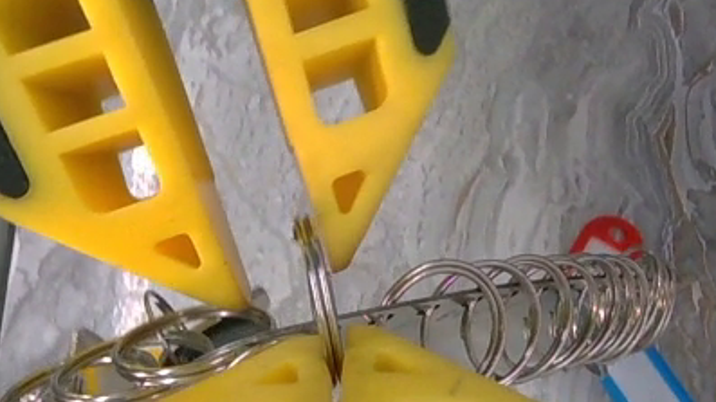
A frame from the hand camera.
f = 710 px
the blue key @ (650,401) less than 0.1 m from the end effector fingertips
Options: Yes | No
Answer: No
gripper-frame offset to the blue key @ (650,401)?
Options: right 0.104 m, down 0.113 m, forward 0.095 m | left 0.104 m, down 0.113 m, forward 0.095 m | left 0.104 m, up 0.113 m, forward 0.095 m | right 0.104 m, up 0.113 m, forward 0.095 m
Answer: right 0.104 m, down 0.113 m, forward 0.095 m
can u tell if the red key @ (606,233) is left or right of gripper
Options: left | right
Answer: right
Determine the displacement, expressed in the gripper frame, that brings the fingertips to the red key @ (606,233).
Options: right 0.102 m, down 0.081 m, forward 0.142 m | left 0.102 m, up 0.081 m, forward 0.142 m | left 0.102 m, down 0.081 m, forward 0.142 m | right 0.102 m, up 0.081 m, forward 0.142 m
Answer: right 0.102 m, down 0.081 m, forward 0.142 m
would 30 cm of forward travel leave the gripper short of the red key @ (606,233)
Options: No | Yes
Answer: No
